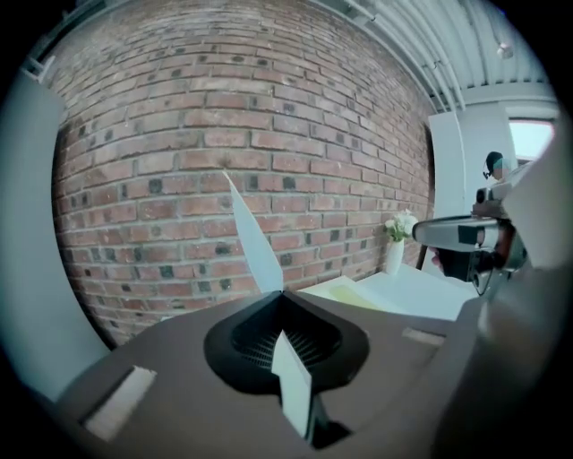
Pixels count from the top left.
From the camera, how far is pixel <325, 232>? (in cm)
about 46.4 cm
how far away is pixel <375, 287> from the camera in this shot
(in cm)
about 51.2 cm
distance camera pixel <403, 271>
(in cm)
about 60.0 cm
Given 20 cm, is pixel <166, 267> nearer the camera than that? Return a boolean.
false
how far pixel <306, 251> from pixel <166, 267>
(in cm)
about 43.7 cm
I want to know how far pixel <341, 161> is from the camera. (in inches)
about 17.1 in
